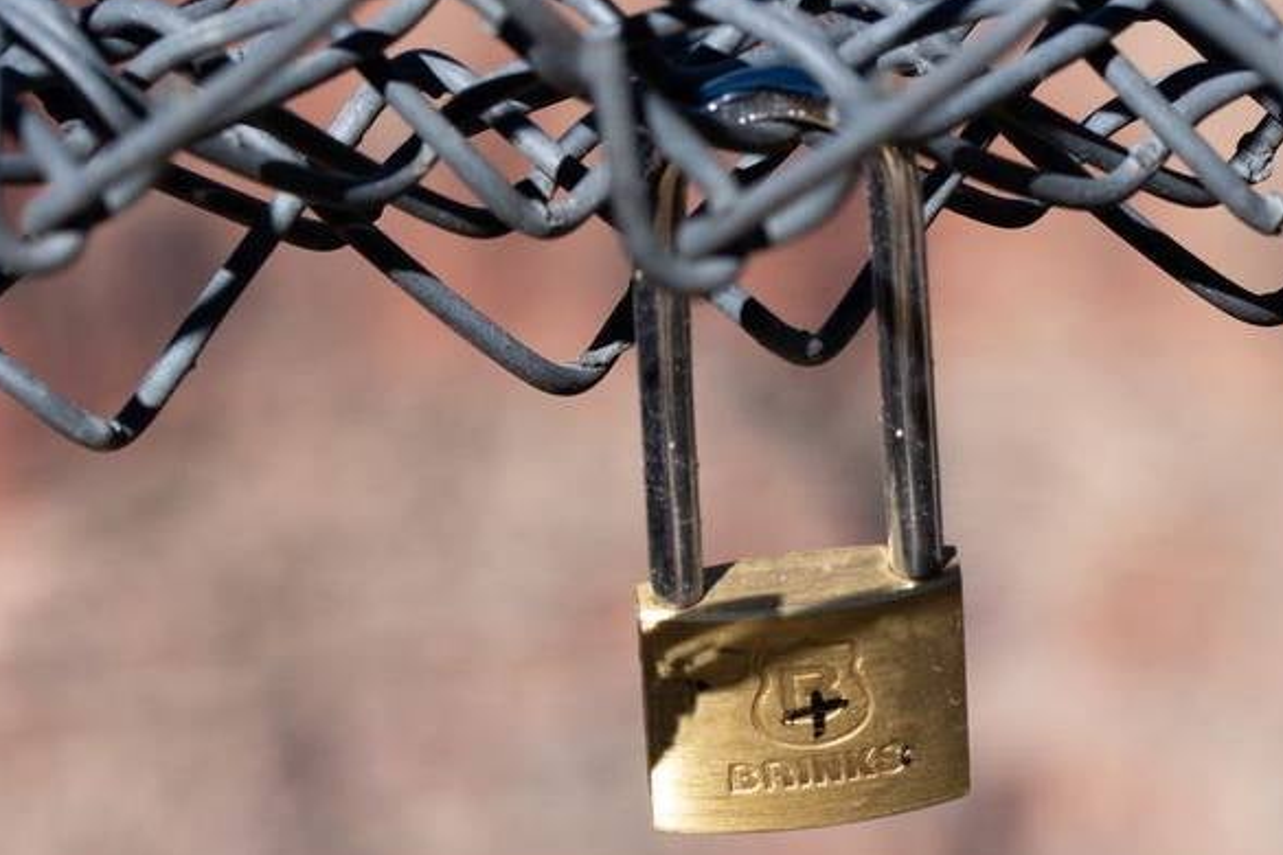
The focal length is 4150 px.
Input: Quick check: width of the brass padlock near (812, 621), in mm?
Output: 40 mm
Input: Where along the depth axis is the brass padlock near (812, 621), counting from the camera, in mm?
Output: 523 mm
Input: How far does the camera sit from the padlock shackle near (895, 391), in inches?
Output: 19.9 in
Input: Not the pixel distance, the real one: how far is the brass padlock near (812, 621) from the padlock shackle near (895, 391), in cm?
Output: 3.6 cm
